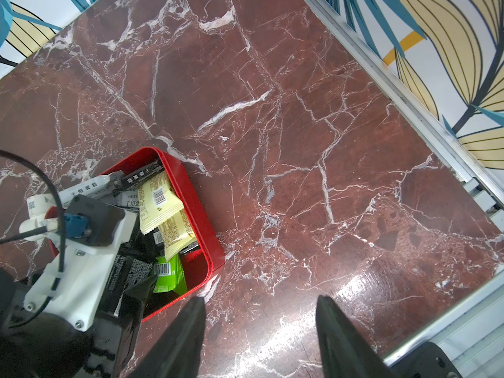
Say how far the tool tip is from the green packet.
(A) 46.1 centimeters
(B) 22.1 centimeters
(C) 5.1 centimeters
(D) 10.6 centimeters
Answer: (B)
